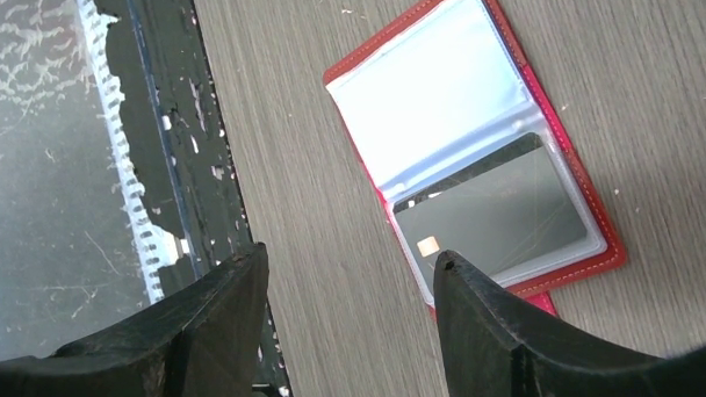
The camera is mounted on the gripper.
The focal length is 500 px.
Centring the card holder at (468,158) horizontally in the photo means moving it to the left.
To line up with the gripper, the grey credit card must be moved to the left in this image.
